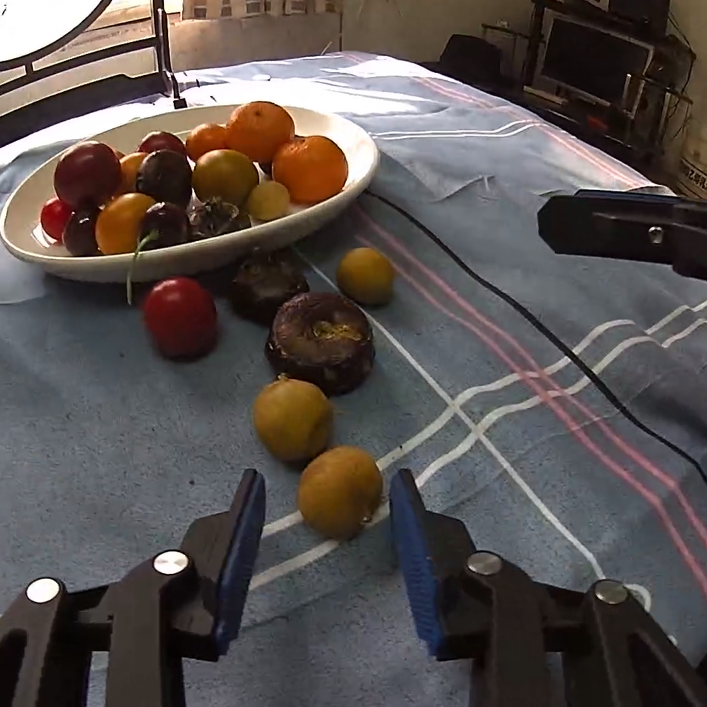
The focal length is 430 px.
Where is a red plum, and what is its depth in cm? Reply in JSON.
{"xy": [179, 317], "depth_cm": 15.8}
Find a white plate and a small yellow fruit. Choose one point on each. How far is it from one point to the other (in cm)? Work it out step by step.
White plate: pixel (359, 176), depth ≈ 22.3 cm
Small yellow fruit: pixel (340, 502), depth ≈ 11.6 cm
Offset across the image ≈ 14.8 cm
Depth offset = 22.3 - 11.6 = 10.7 cm
Distance = √(offset across the image² + depth offset²) = √(14.8² + 10.7²) = 18.3 cm
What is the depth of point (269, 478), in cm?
13.9
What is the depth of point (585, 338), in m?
0.171
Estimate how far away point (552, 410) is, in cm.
15.3
